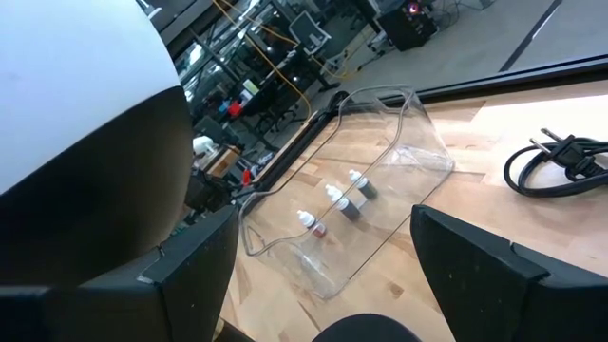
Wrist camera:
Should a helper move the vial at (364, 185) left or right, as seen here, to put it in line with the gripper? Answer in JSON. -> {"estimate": "left"}
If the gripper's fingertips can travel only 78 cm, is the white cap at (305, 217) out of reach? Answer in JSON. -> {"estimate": false}
